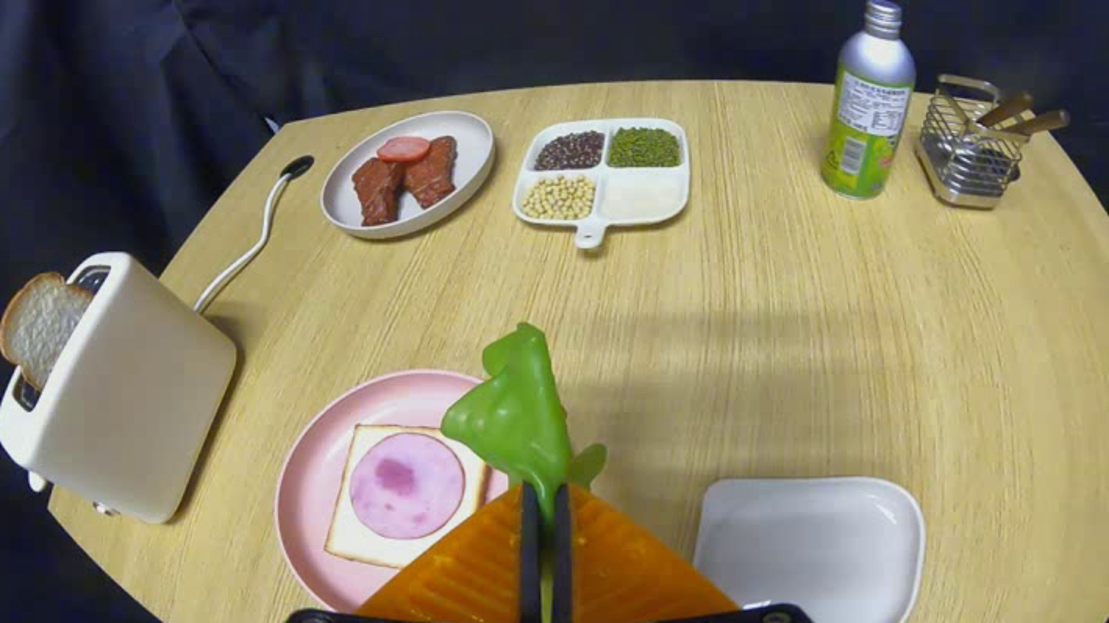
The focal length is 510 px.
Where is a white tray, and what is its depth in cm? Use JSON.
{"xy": [641, 194], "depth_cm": 43.9}
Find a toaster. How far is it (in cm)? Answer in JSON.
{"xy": [155, 350], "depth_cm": 32.2}
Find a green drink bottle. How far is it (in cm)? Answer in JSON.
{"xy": [878, 69], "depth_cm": 28.2}
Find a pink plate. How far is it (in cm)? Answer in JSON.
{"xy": [405, 397], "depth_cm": 34.6}
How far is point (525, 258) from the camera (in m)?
0.438
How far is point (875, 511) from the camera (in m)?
0.227
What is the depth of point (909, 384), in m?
0.281
